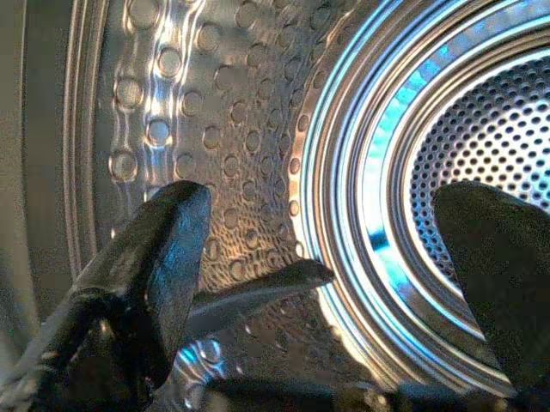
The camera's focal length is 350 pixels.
Is the surface at (106, 35) farther from the camera than the surface at (321, 113), or is it the other way around? surface at (321, 113)
the depth at the surface at (435, 130)? In centimetres, please. Just the number. 48.2
What's the 3D distance the drum near (259, 129) to the surface at (435, 130)? In centimetres, please. Just the number. 24.5
What's the depth of the surface at (338, 204) in this frame? In centimetres, please. Just the number. 51.0
how far away is the drum near (259, 129) from the camera in this shot
In centimetres, please. Just the number. 44.9
